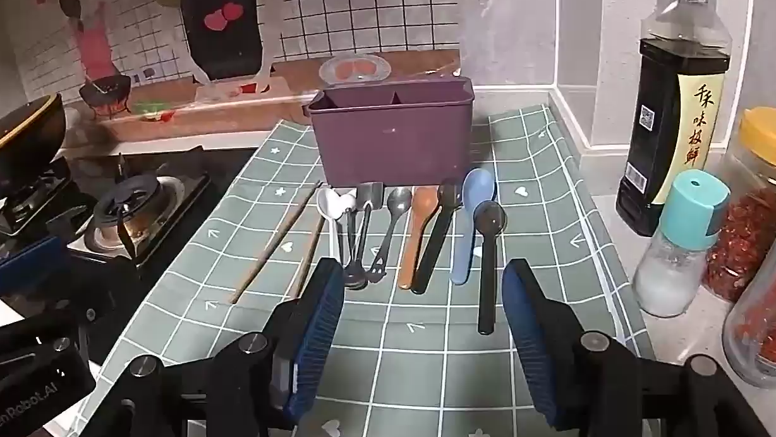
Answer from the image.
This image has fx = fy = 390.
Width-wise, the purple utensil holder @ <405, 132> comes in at 178 millimeters.
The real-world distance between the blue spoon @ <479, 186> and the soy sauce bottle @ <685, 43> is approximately 264 millimeters.
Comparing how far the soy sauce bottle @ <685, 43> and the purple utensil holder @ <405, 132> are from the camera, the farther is the purple utensil holder.
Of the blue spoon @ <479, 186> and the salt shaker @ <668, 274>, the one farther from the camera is the blue spoon.
